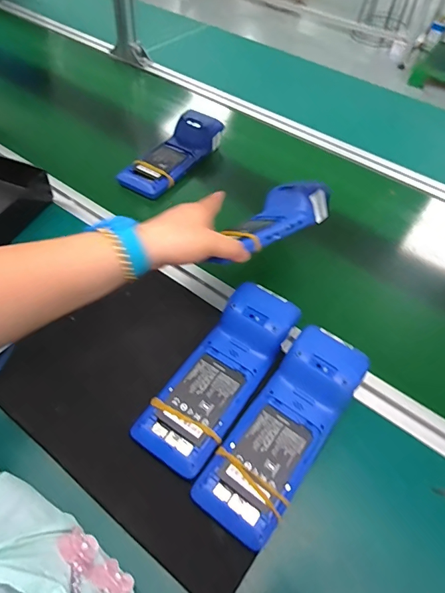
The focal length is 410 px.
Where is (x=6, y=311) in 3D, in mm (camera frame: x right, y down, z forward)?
(-192, 14, 360)

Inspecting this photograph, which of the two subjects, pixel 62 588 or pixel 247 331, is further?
pixel 247 331

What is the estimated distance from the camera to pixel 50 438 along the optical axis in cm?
42.1

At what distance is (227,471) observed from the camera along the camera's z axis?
38.9 cm

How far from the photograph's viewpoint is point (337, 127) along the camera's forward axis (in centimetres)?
103.1

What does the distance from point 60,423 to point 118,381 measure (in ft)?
0.241

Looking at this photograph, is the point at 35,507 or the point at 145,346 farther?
the point at 145,346

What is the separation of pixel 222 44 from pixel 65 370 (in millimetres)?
1016

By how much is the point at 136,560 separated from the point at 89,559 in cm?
5.3

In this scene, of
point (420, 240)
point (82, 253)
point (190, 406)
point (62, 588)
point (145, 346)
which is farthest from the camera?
point (420, 240)

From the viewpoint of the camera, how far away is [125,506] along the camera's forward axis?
0.382 metres

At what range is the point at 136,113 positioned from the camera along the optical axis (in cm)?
107.2

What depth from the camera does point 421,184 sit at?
2.313ft

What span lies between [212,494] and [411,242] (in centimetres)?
52.0

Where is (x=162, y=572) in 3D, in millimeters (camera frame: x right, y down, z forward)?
(-53, 242, 358)

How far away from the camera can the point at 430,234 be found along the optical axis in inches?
26.26

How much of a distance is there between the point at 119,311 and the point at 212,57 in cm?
87.8

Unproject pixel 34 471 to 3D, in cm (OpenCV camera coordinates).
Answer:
(-18.3, 17.0, 39.6)

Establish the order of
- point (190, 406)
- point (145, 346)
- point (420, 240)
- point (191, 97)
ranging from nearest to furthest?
point (190, 406)
point (145, 346)
point (420, 240)
point (191, 97)

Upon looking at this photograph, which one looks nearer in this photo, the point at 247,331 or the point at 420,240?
the point at 247,331

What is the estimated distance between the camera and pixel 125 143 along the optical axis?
44.21 inches

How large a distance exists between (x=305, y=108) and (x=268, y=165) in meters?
0.370

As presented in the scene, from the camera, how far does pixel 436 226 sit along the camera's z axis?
26.12 inches
